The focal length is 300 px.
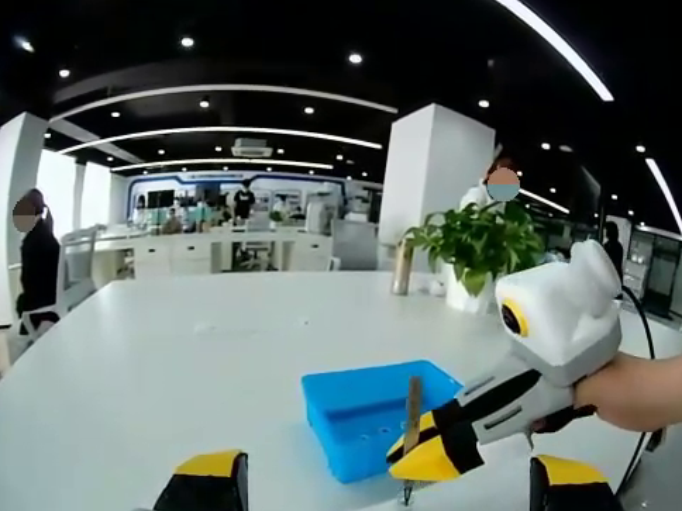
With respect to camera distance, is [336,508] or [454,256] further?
[454,256]

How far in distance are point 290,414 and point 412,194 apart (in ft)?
10.198

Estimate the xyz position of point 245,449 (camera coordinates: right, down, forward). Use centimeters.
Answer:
(-10.6, 18.7, 24.3)

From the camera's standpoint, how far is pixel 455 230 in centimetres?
73.4

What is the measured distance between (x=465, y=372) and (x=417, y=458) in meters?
0.315

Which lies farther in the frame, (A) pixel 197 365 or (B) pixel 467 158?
(B) pixel 467 158

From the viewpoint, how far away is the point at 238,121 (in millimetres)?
4138

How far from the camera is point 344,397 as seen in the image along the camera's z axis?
31.2 cm

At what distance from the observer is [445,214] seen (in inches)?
30.21

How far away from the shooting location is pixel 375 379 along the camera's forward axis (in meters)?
0.326

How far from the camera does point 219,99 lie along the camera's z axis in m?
3.334

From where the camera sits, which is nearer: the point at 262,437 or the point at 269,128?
the point at 262,437

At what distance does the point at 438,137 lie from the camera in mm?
2962

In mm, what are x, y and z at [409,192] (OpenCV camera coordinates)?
(737, -726, 3225)

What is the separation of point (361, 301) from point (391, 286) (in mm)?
249

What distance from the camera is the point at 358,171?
4995mm

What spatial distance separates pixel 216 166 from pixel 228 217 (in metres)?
1.040

